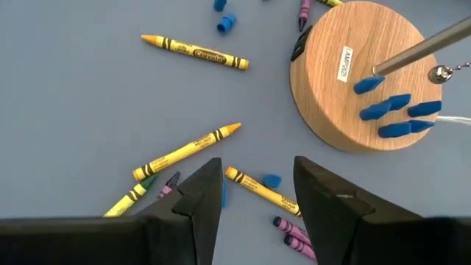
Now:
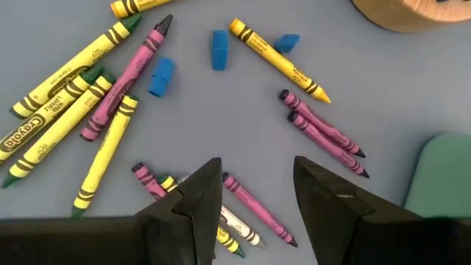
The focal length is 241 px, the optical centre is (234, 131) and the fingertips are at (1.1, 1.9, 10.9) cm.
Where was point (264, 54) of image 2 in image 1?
[256, 190]
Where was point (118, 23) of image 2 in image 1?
[138, 185]
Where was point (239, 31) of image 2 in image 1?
[233, 175]
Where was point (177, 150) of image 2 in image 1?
out of view
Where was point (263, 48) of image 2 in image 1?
[254, 187]
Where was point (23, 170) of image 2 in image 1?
out of view
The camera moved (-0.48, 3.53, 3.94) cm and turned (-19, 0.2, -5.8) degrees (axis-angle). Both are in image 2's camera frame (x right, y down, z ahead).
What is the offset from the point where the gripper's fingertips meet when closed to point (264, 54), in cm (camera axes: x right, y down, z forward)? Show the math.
In image 1: (256, 190)
Lens distortion: small
With the camera's turn undone = (256, 190) rotated by (19, -0.2, 5.8) degrees = (253, 111)
Parallax in y = 111 - 54 = 57 px
Pixels from centre = 111 - 131 = -20 px
Depth = (focal length · move down - pixels from centre · move ahead) / parallax = (241 · 3.53 - (-20) · 3.94) / 57 = (850.73 - (-78.8)) / 57 = 929.53 / 57 = 16.3 cm
Right of the camera = (x - centre x) · depth / focal length = (264 - 234) · 16.3 / 241 = 2.0 cm
Down from the camera = (y - centre y) · depth / focal length = (54 - 131) · 16.3 / 241 = -5.2 cm
Offset = (right, down, depth) - fingertips = (2.0, -5.2, 16.3) - (1.1, 1.9, 10.9) = (0.9, -7.1, 5.4) cm
Between the fingers? no
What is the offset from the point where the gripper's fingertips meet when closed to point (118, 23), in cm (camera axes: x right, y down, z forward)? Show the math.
In image 1: (138, 185)
Lens distortion: small
With the camera's turn undone = (138, 185) rotated by (19, -0.2, 5.8) degrees = (137, 94)
Parallax in y = 94 - 23 = 71 px
Pixels from centre = 94 - 131 = -37 px
Depth = (focal length · move down - pixels from centre · move ahead) / parallax = (241 · 3.53 - (-37) · 3.94) / 71 = (850.73 - (-145.78)) / 71 = 996.51 / 71 = 14.0 cm
Right of the camera = (x - centre x) · depth / focal length = (118 - 234) · 14.0 / 241 = -6.7 cm
Down from the camera = (y - centre y) · depth / focal length = (23 - 131) · 14.0 / 241 = -6.3 cm
Offset = (right, down, depth) - fingertips = (-6.7, -6.3, 14.0) - (1.1, 1.9, 10.9) = (-7.8, -8.2, 3.1) cm
Between the fingers? no
